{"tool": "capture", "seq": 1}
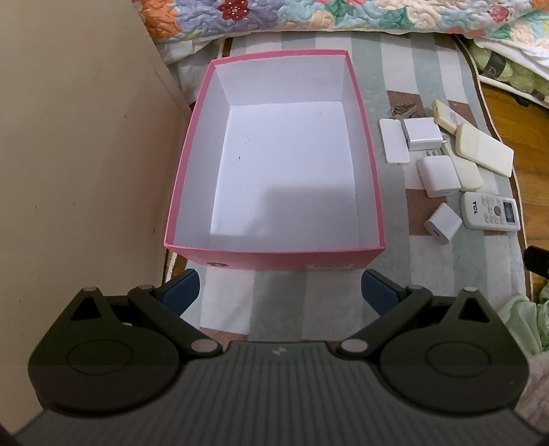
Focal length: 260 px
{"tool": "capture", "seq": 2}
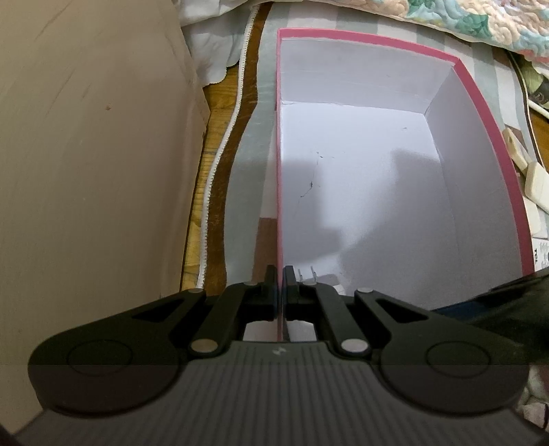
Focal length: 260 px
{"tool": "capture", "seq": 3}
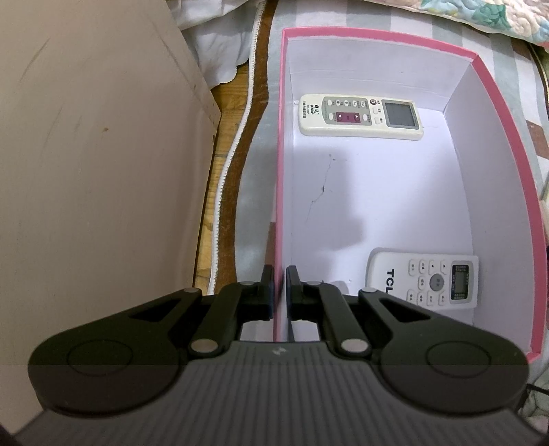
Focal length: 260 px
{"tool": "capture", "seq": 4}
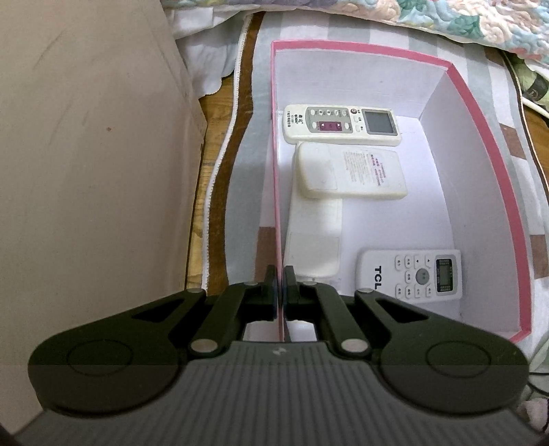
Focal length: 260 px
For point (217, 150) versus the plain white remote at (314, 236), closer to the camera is the plain white remote at (314, 236).
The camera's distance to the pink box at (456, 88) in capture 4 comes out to 21 centimetres.
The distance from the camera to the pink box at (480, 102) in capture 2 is 18 centimetres.
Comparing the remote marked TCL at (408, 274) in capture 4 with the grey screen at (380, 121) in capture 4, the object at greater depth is the grey screen.
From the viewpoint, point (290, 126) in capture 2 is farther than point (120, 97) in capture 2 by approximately 16 centimetres.
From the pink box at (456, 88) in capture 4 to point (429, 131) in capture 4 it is 8 centimetres.
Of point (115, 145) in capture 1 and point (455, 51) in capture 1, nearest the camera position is point (115, 145) in capture 1.
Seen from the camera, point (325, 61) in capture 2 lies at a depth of 23 centimetres.
